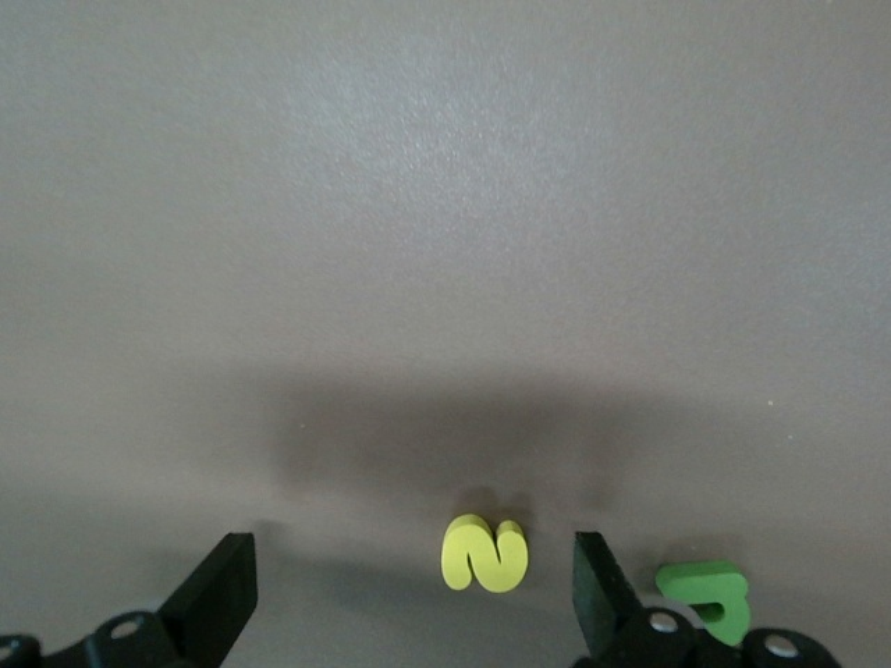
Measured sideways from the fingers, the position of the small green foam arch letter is 8.5 cm right.
